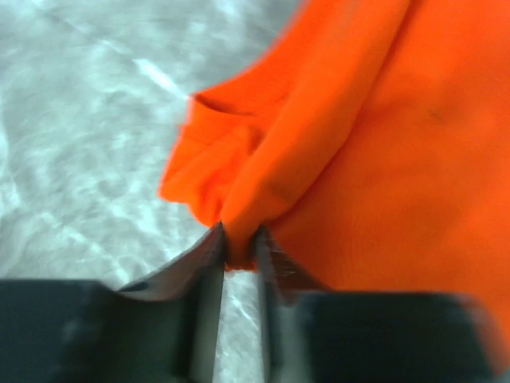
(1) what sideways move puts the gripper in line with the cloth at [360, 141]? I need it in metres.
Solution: 0.063 metres to the right or so.
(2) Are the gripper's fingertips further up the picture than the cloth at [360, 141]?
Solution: No.
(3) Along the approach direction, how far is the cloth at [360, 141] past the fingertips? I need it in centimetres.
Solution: Something like 4.7 centimetres.
